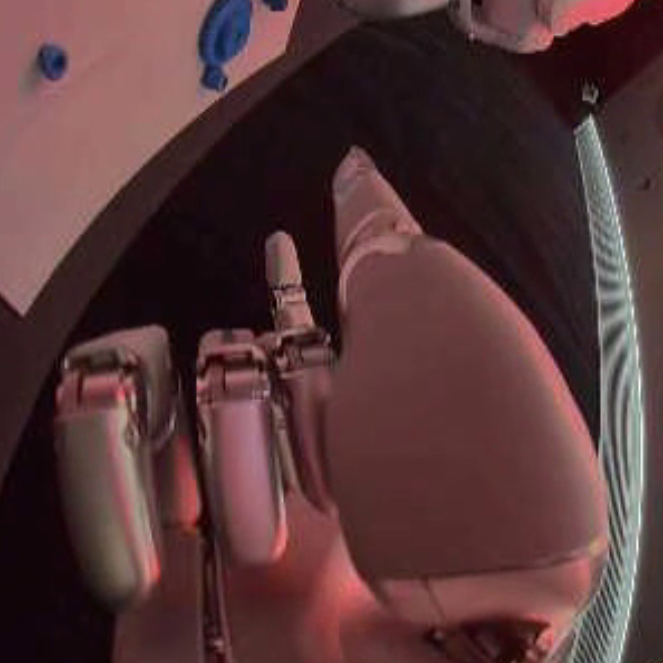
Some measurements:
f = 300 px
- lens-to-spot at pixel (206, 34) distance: 0.19m
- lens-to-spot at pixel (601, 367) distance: 1.13m
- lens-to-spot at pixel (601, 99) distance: 1.85m
